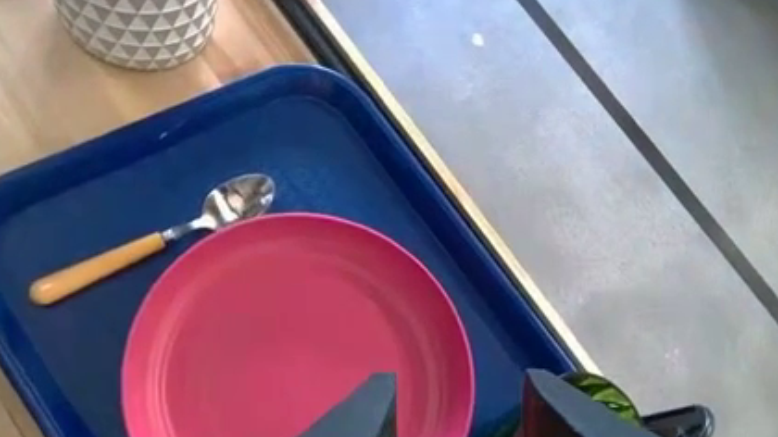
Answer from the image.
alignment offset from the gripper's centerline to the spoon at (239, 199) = Left by 14.8 centimeters, down by 4.3 centimeters
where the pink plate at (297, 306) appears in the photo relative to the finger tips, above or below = Above
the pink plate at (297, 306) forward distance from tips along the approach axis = 34.5 centimeters
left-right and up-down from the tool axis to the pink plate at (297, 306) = Left by 10.0 centimeters, down by 12.1 centimeters
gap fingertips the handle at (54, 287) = 41.4 centimeters
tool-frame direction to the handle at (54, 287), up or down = Down
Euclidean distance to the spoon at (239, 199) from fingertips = 41.2 centimeters
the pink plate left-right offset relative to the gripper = Left by 10.0 centimeters
